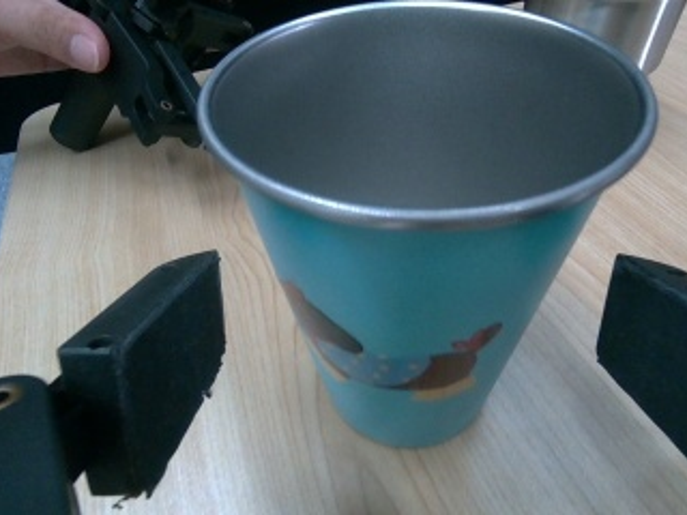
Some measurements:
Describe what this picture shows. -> A teal metal cup with an animal design stands on a light wooden table between two black gripper jaws, with a hand near a black mechanical device and part of a silver metal object in the background.
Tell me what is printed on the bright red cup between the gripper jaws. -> The cup between the jaws is teal rather than red, and it has a brown animal in a blue garment printed on it.
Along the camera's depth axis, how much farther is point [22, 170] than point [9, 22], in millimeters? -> Roughly 77 millimetres.
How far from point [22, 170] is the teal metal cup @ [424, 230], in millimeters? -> Estimated: 301 millimetres.
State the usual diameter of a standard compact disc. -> A standard compact disc is 12 centimeters in diameter.
